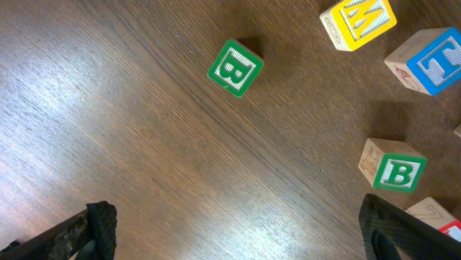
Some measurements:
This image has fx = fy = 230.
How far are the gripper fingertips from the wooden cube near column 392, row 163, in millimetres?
143 millimetres
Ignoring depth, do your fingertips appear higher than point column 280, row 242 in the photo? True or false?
true
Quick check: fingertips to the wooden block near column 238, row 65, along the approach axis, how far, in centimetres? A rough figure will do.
10 centimetres
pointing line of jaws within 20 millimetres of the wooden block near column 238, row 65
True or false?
false
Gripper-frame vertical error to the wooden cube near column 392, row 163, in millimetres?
down by 25 millimetres
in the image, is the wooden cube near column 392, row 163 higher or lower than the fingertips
higher
